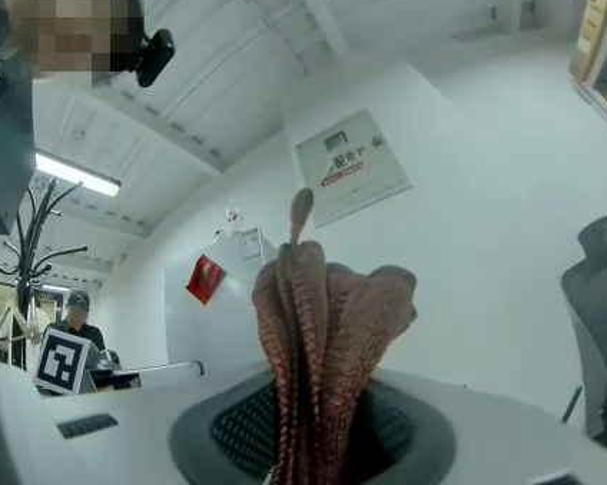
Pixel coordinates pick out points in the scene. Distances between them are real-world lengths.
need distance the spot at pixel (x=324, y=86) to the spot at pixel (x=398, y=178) ~0.957 m.
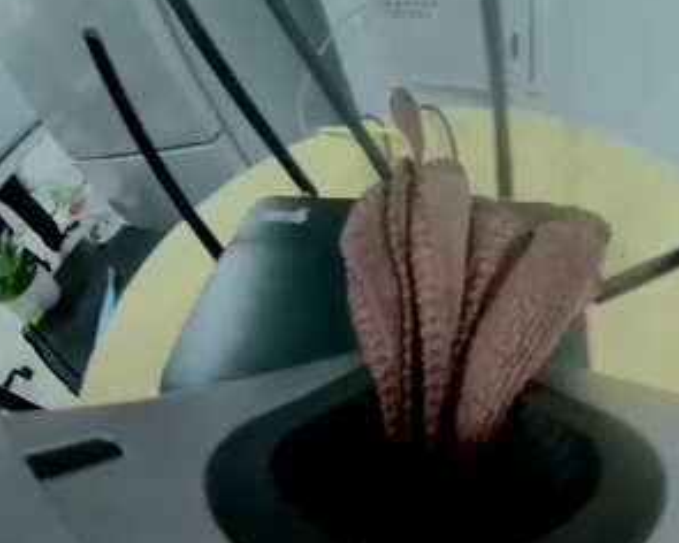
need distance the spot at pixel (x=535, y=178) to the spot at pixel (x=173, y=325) ~0.355 m.
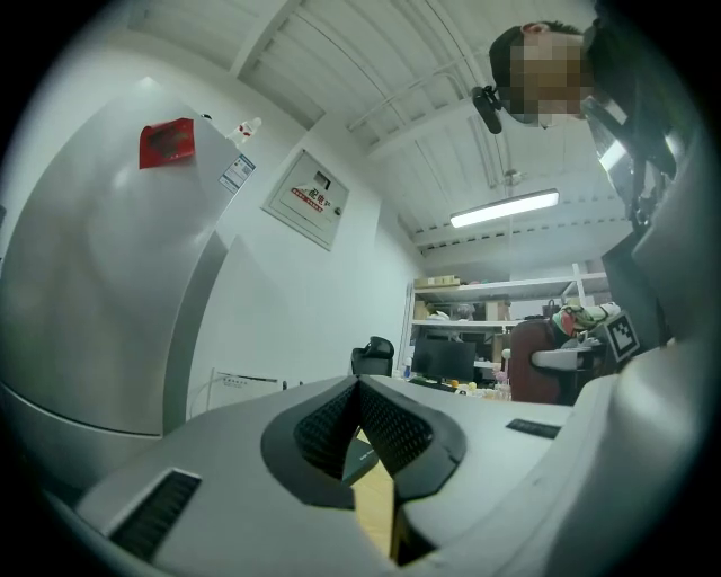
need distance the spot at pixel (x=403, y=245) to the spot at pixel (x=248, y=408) ~2.515 m.
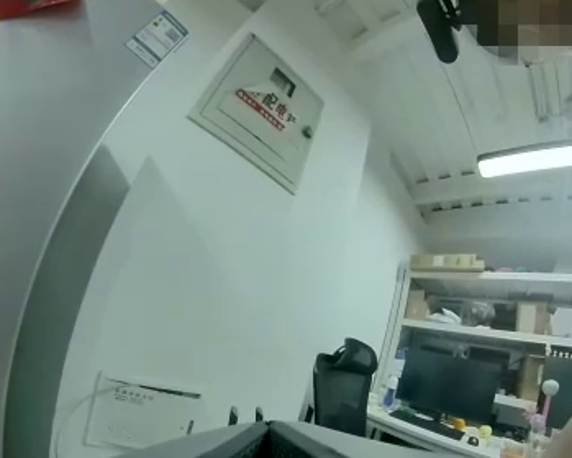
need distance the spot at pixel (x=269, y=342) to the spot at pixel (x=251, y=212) ~0.472 m.
